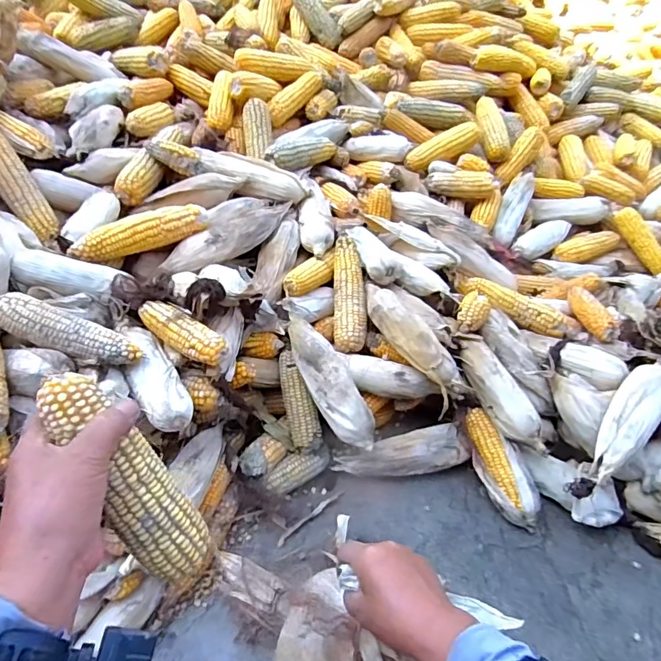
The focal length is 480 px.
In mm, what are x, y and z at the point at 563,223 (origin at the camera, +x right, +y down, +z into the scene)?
(505, -231, 1034)

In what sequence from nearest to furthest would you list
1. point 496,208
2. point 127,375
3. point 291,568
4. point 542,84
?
point 127,375, point 291,568, point 496,208, point 542,84

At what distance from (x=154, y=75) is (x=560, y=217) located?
0.916 m

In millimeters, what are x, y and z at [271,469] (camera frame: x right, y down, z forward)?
(-89, 209, 717)

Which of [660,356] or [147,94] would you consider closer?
[660,356]

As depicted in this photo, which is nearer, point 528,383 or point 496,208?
point 528,383

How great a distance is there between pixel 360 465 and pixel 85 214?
1.861ft

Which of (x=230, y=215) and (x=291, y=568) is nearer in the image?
(x=291, y=568)

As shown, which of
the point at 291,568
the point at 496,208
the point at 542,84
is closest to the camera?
the point at 291,568

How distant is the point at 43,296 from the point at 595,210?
1070mm

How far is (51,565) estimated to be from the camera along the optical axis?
9.78 inches

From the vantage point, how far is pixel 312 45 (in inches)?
44.39

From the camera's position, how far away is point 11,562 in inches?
9.64

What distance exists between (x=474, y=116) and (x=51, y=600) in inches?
44.79

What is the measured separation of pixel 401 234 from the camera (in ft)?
2.701

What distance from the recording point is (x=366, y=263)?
78.7cm

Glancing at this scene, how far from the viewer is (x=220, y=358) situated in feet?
1.983

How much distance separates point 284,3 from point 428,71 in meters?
0.439

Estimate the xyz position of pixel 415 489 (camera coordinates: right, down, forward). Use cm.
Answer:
(13.7, 25.7, 77.0)

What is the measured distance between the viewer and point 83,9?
44.75 inches

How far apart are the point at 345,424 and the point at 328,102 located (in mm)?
737

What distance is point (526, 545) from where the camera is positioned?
72.4 centimetres

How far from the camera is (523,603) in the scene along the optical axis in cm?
66.9
